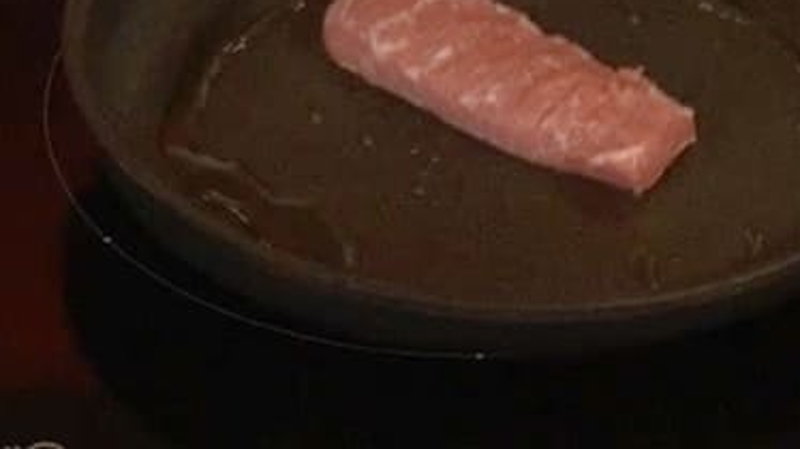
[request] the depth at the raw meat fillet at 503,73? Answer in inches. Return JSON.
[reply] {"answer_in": 44.1}
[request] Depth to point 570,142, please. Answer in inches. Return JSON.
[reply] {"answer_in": 43.2}
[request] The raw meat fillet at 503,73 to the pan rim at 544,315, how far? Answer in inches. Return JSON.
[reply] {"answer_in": 6.0}
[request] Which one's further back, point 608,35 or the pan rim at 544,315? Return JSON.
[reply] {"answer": "point 608,35"}
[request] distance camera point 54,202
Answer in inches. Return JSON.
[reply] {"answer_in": 42.9}
